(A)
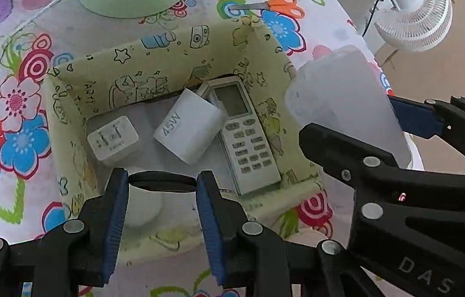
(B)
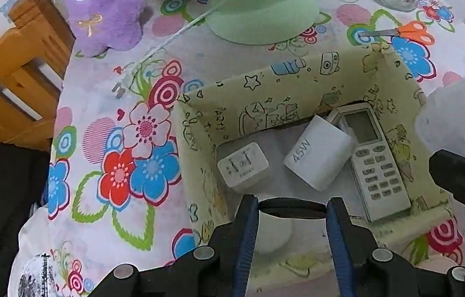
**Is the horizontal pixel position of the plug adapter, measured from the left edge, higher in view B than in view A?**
yes

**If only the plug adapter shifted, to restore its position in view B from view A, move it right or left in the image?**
right

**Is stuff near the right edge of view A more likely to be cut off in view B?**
yes

